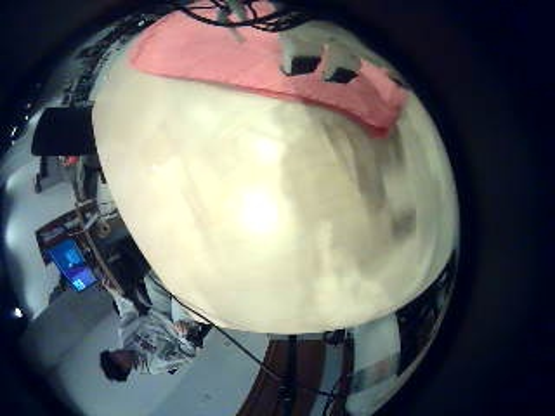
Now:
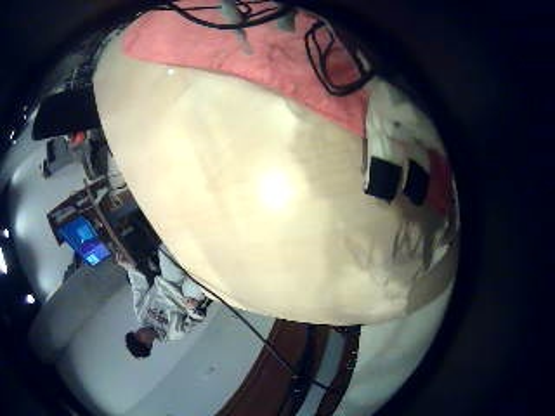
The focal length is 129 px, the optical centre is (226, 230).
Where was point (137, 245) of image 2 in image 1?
[125, 273]
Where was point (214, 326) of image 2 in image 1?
[207, 355]
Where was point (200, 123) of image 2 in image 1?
[183, 180]
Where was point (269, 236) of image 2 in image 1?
[237, 260]
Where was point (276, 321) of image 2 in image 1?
[271, 343]
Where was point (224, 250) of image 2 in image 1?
[206, 273]
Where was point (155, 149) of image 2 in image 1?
[149, 192]
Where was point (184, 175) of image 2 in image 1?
[173, 215]
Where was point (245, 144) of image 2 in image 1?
[213, 197]
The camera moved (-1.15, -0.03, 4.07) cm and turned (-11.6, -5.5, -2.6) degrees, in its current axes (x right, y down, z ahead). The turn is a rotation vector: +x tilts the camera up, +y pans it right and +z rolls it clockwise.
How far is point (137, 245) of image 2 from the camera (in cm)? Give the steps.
In image 1: (125, 273)
Lens distortion: too large to triangulate
Depth by eye ≈ 155.0 cm
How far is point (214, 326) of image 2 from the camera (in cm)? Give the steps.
In image 1: (207, 355)
Lens distortion: too large to triangulate
Depth by eye ≈ 150.0 cm
